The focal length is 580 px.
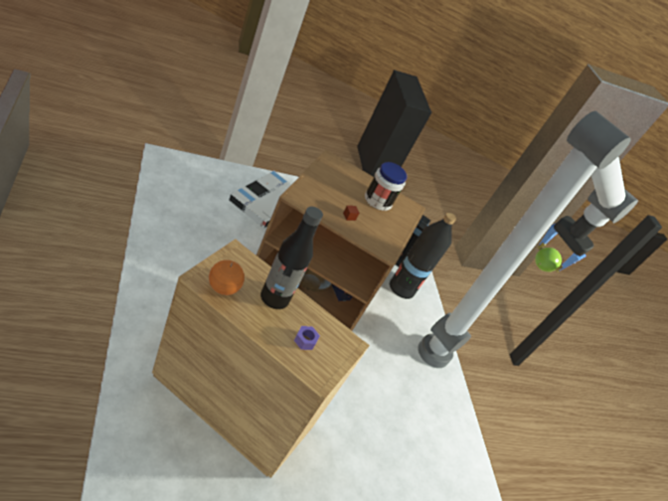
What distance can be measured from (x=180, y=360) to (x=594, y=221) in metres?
1.032

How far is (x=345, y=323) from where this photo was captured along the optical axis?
1.600 m

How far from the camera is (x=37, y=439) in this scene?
1953mm

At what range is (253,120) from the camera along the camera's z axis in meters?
2.886

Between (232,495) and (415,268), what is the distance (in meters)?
0.802

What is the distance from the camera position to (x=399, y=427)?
1.438 metres

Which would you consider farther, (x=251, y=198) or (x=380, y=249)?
(x=251, y=198)

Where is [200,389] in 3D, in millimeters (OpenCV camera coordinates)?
(-279, 289, 1214)

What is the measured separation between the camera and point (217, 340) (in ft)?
3.616

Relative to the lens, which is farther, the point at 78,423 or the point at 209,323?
the point at 78,423

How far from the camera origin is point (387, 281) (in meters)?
1.791

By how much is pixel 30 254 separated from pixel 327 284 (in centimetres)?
148.5

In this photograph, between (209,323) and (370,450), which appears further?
(370,450)

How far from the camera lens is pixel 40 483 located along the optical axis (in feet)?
6.123

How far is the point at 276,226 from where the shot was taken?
5.048 feet

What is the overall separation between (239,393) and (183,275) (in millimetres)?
258

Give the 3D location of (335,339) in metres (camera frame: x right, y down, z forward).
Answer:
(0.003, 0.170, 1.115)
